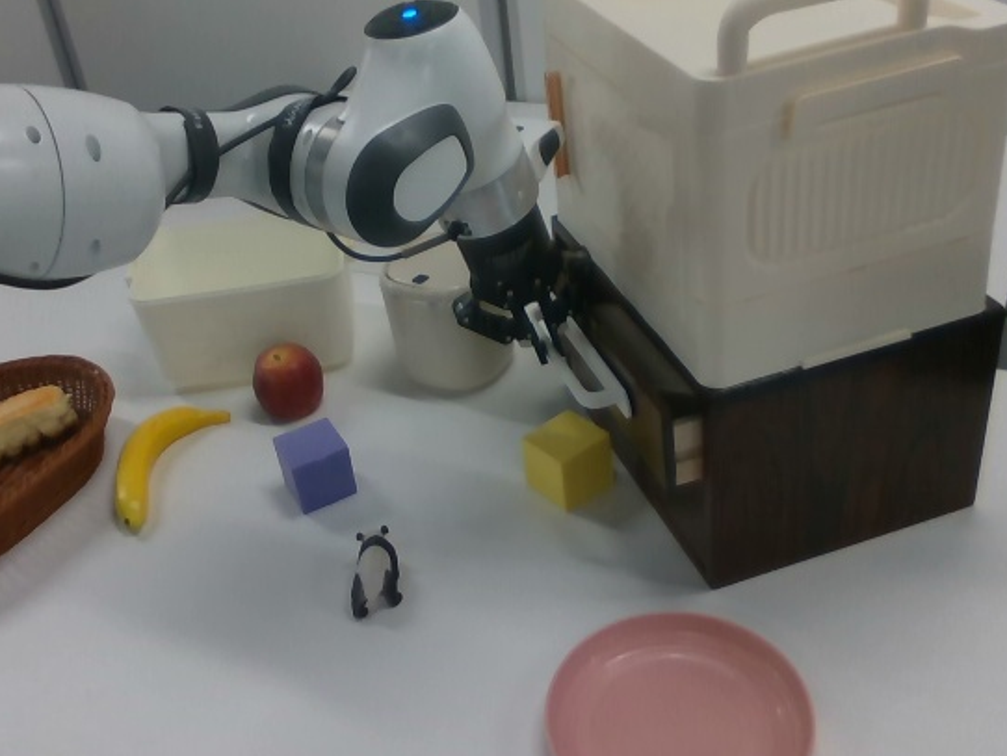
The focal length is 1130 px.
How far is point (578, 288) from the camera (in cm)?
97.6
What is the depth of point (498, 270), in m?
0.92
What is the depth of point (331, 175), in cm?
77.0
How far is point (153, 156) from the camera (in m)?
0.64
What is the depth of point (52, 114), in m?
0.60
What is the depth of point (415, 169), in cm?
77.0
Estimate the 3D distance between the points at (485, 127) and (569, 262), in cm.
18.2
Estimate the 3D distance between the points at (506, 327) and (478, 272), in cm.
8.8
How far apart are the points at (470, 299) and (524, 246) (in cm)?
8.6
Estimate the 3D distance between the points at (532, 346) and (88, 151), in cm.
49.8
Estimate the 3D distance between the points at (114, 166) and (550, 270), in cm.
43.5
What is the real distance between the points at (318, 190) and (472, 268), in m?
0.19
